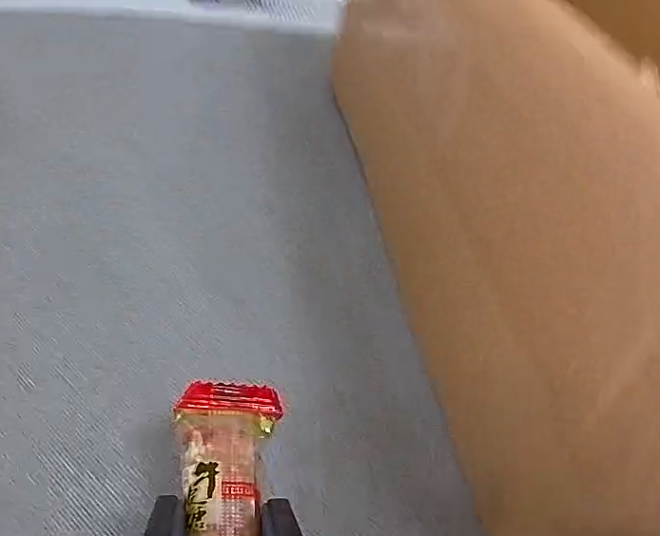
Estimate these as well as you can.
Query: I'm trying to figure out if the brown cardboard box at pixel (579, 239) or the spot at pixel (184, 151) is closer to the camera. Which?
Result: brown cardboard box at pixel (579, 239)
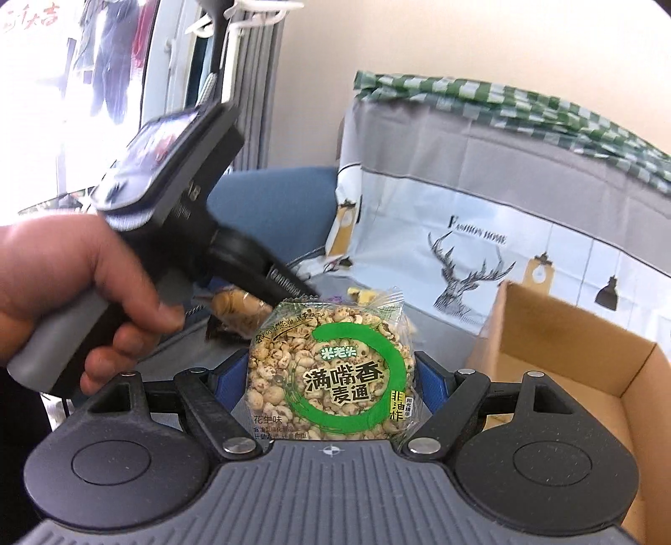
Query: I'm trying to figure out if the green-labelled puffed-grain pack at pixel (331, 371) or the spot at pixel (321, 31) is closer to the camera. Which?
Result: green-labelled puffed-grain pack at pixel (331, 371)
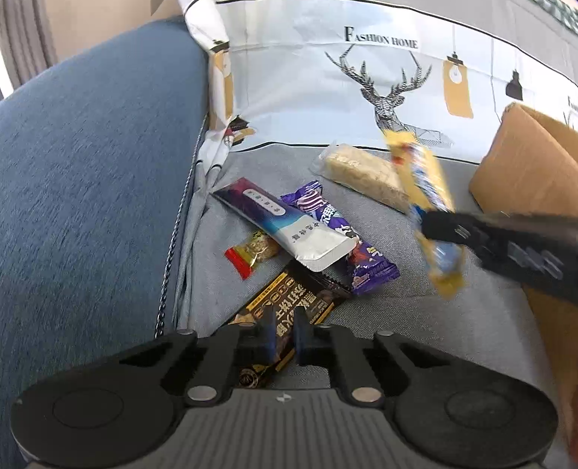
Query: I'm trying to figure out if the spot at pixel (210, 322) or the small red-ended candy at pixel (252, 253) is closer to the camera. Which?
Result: spot at pixel (210, 322)
